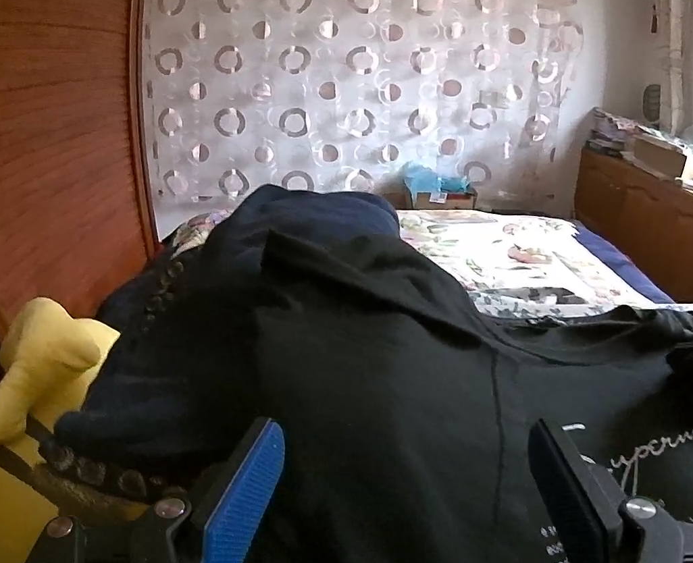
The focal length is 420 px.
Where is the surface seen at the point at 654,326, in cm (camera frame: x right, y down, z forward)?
(27.3, 3.5, 29.9)

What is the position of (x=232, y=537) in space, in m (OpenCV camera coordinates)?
(-0.026, 0.052, 0.074)

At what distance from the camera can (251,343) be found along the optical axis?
0.635 feet

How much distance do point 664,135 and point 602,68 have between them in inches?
20.81

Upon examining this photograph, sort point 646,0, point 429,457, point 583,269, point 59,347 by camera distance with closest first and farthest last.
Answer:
1. point 429,457
2. point 59,347
3. point 583,269
4. point 646,0

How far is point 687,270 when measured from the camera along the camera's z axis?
123.4 centimetres

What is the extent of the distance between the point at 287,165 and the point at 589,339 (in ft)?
5.957

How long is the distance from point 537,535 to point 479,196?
202.2 centimetres

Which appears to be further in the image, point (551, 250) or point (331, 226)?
point (551, 250)

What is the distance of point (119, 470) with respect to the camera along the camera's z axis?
0.154 m

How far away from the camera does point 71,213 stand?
738 millimetres

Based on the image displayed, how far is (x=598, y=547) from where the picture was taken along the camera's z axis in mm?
56

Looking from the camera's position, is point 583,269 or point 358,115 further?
point 358,115

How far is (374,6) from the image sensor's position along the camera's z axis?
5.298ft

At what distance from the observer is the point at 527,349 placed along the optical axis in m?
0.298

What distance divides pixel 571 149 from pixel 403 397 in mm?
2196

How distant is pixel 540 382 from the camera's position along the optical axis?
0.258 m

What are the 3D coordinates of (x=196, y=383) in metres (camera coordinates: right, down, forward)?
(-0.071, 0.046, 0.183)

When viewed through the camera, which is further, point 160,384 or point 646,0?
point 646,0

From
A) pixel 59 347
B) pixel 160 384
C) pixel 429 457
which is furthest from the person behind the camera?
pixel 59 347

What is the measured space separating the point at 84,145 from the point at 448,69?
159.2cm

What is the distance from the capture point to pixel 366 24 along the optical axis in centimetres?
165.7

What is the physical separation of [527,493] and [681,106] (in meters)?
2.235
